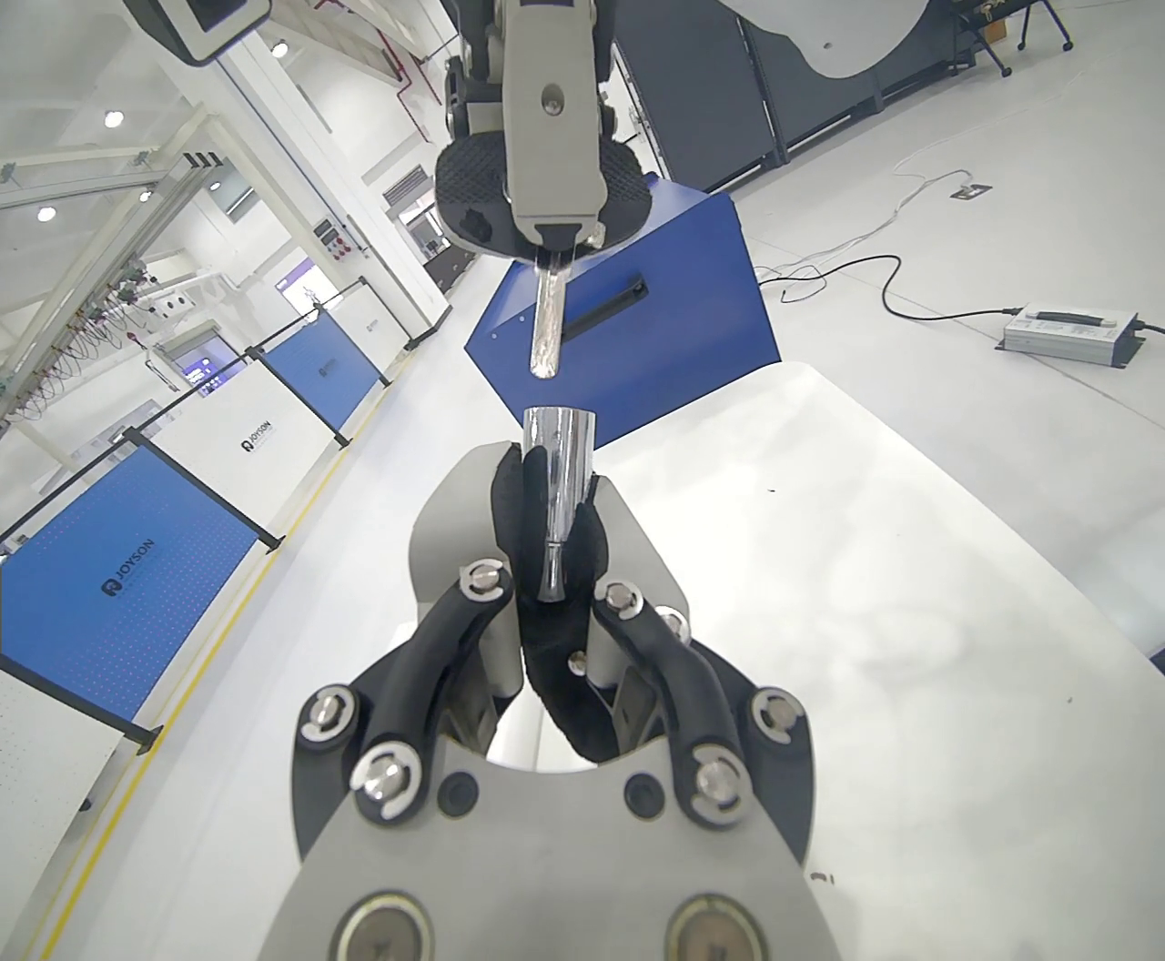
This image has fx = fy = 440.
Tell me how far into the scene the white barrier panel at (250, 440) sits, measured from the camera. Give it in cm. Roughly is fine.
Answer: About 341 centimetres
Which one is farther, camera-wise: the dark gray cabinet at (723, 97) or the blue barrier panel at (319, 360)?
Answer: The blue barrier panel
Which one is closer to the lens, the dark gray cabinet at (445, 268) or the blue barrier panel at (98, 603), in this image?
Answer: The blue barrier panel
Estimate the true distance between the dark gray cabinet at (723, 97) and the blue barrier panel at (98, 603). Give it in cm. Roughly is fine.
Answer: About 525 centimetres
